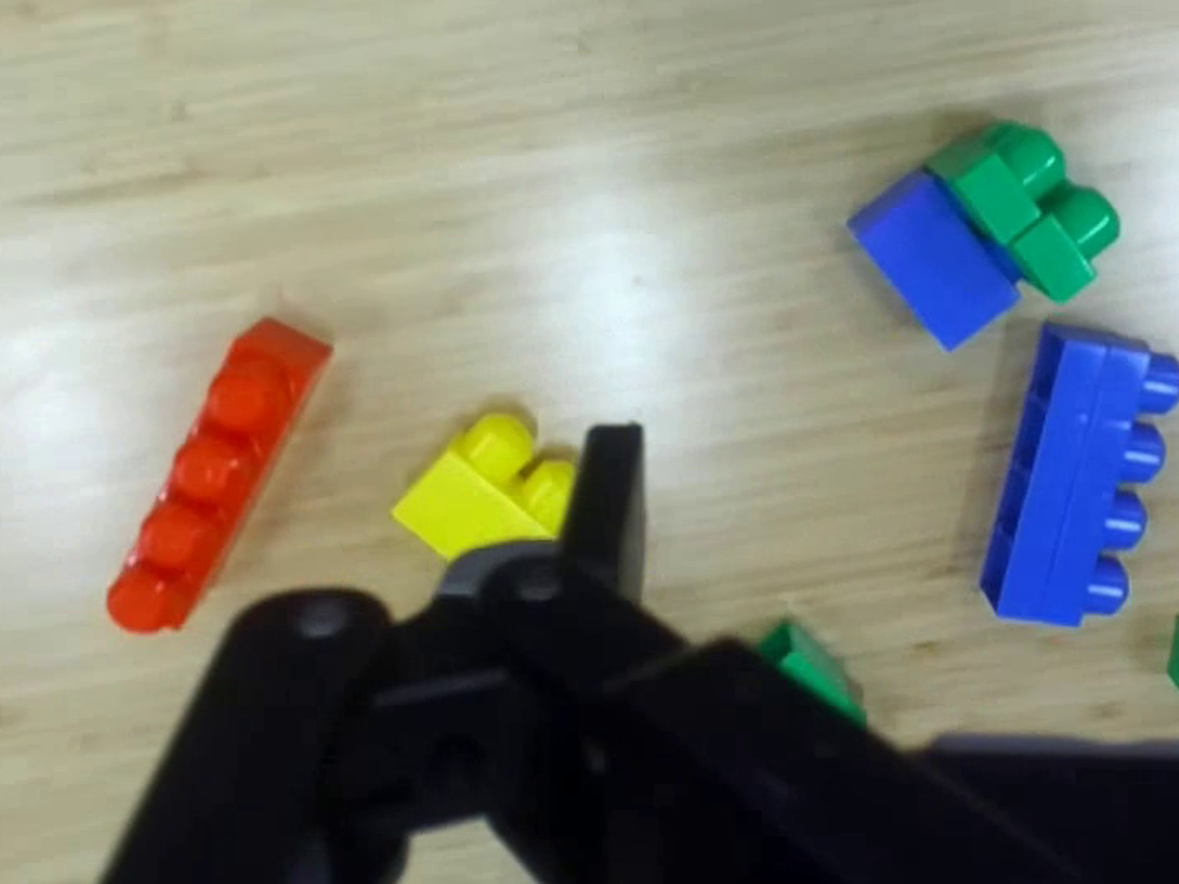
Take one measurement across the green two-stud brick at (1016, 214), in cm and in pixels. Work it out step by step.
Physical span ≈ 3.8 cm
Endpoints: (991, 238), (1065, 171)
Span in pixels = √((1065 − 991)² + (238 − 171)²) = 100 px
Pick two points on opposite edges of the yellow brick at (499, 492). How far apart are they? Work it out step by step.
Physical span ≈ 5.6 cm
Endpoints: (444, 556), (533, 454)
Span in pixels = √((533 − 444)² + (556 − 454)²) = 135 px
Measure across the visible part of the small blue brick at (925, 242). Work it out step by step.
Physical span ≈ 6.8 cm
Endpoints: (886, 192), (987, 323)
Span in pixels = √((987 − 886)² + (323 − 192)²) = 165 px
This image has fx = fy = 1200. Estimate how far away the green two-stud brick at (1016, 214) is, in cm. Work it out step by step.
Distance from the camera = focal length × physical span / span in pixels = 1200 × 3.8 / 100 = 45.6 cm
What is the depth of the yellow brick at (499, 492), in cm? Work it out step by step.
Distance from the camera = focal length × physical span / span in pixels = 1200 × 5.6 / 135 = 49.8 cm
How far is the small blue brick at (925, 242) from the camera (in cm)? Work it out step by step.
Distance from the camera = focal length × physical span / span in pixels = 1200 × 6.8 / 165 = 49.5 cm
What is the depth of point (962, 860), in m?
0.073
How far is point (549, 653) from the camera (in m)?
0.105
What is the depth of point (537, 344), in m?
0.511
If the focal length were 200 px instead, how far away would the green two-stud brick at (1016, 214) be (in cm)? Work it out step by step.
Distance from the camera = focal length × physical span / span in pixels = 200 × 3.8 / 100 = 7.6 cm
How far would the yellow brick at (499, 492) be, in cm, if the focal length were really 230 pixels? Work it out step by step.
Distance from the camera = focal length × physical span / span in pixels = 230 × 5.6 / 135 = 9.5 cm
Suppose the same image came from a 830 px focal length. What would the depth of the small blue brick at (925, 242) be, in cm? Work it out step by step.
Distance from the camera = focal length × physical span / span in pixels = 830 × 6.8 / 165 = 34.2 cm
